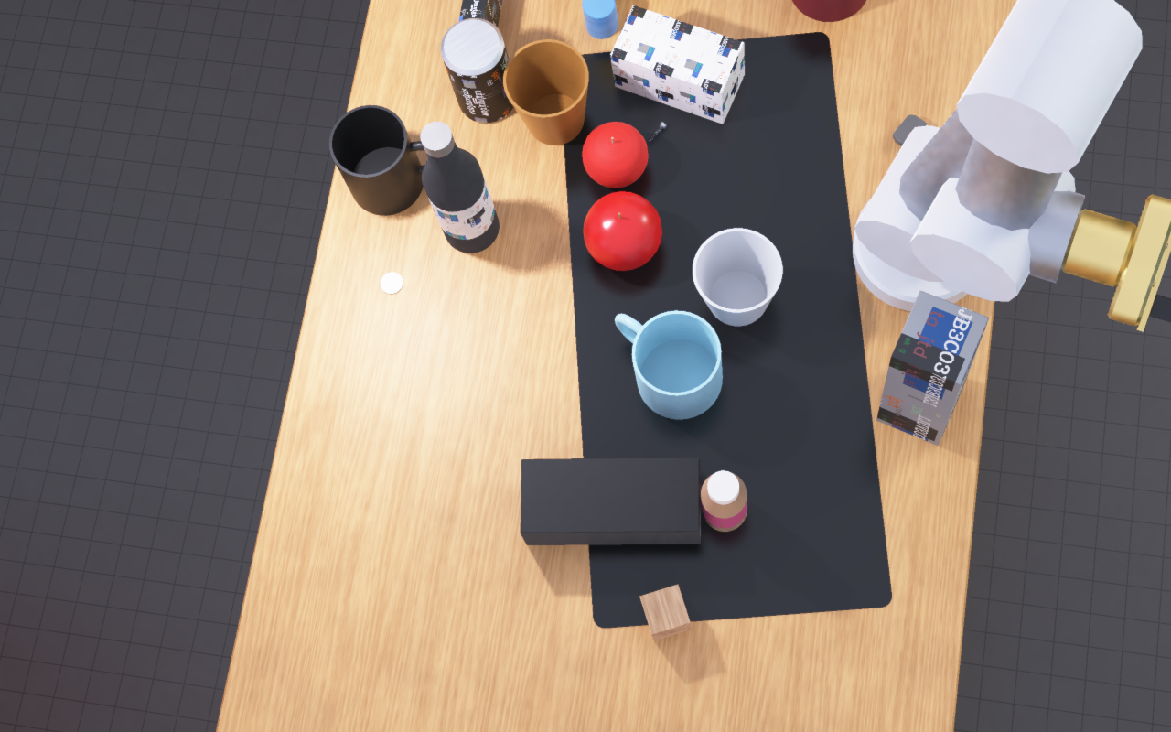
[request] Find out if the cup at pixel <548, 90> is farther than 3 metres from the camera
[reply] No.
[request] How much distance separates the camera from the cube at pixel <665, 612>? Roughly is fine.
[reply] The camera is 1.8 metres from the cube at pixel <665, 612>.
[request] Could you figure out which of the spot at <1054, 21> and the cylinder at pixel <600, 17> is farther away?
[reply] The cylinder at pixel <600, 17> is the farther one.
[request] how far away is the spot at <599, 144> from the camera in this shot
Roughly is fine.
[reply] That's 1.9 metres.
[request] Is the spot at <1012, 273> at less than 3.7 metres from the camera?
[reply] Yes.
[request] Say which is more distant from the camera: the bottle at pixel <724, 500> or the spot at <344, 69>.
[reply] The spot at <344, 69> sits farther back.
